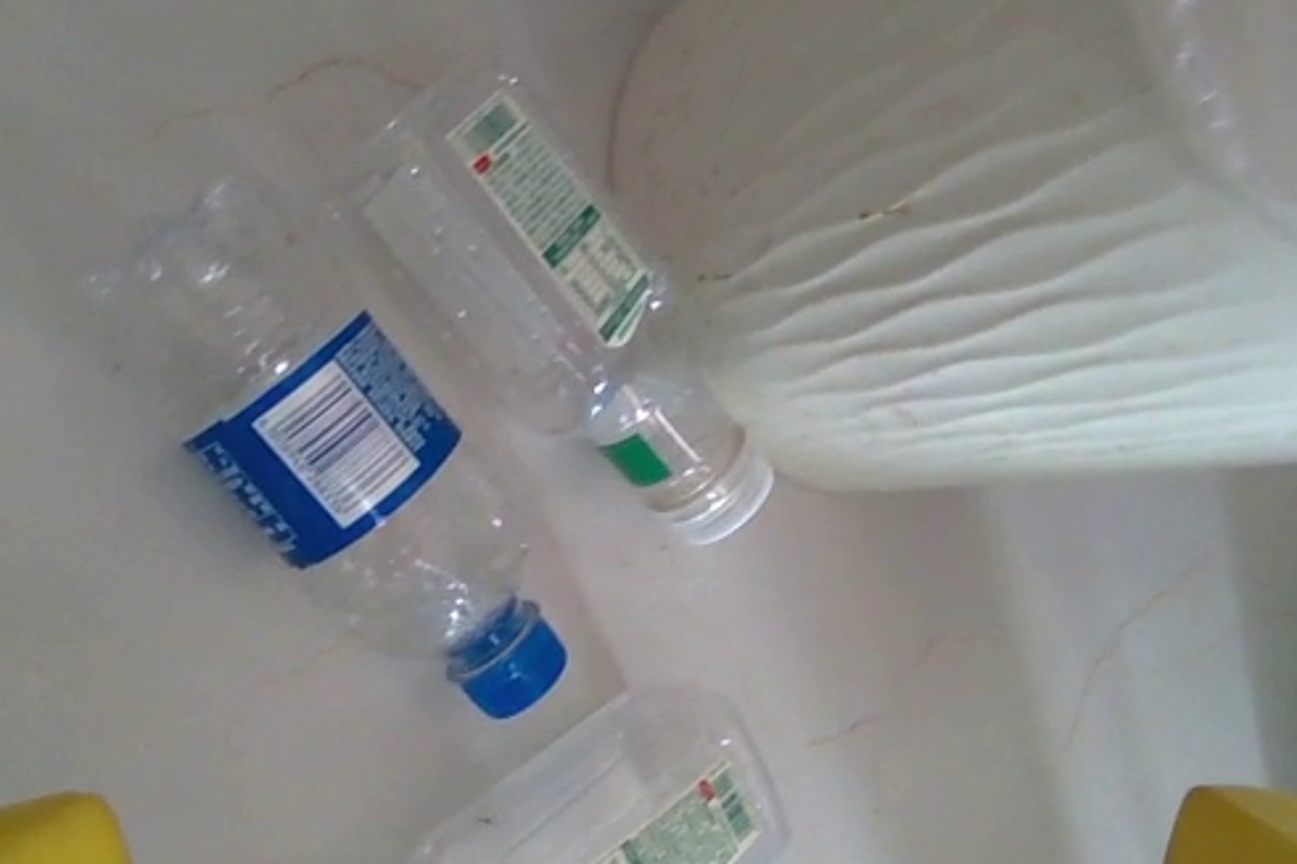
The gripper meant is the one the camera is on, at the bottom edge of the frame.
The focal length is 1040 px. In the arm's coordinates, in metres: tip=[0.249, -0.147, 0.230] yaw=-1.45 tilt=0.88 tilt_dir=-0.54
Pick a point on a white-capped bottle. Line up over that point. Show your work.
White-capped bottle: at (516, 247)
Spot straight below the gripper: (144, 741)
Offset right in the image ≈ 0.070 m
Offset up in the image ≈ 0.129 m
Image right, in the arm's axes = (cos(yaw), sin(yaw)) = (cos(-1.45), sin(-1.45)) = (0.121, -0.993)
Image up, in the arm's axes = (-sin(yaw), cos(yaw)) = (0.993, 0.121)
Move = offset right * image right + offset up * image up = 0.070 * (0.121, -0.993) + 0.129 * (0.993, 0.121) = (0.137, -0.054) m
New position = tip + move = (0.249, -0.147) + (0.137, -0.054) = (0.386, -0.201) m
Distance to move = sqrt(0.137^2 + (-0.054)^2) = 0.147 m
Lined up before the move (within 0.02 m)? 0.147 >= 0.02, so no
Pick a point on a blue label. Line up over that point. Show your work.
Blue label: at (328, 453)
Spot straight below the gripper: (144, 741)
Offset right in the image ≈ 0.024 m
Offset up in the image ≈ 0.068 m
Image right, in the arm's axes = (cos(yaw), sin(yaw)) = (cos(-1.45), sin(-1.45)) = (0.121, -0.993)
Image up, in the arm's axes = (-sin(yaw), cos(yaw)) = (0.993, 0.121)
Move = offset right * image right + offset up * image up = 0.024 * (0.121, -0.993) + 0.068 * (0.993, 0.121) = (0.070, -0.016) m
New position = tip + move = (0.249, -0.147) + (0.070, -0.016) = (0.319, -0.163) m
Distance to move = sqrt(0.070^2 + (-0.016)^2) = 0.072 m
Lined up before the move (within 0.02 m)? 0.072 >= 0.02, so no
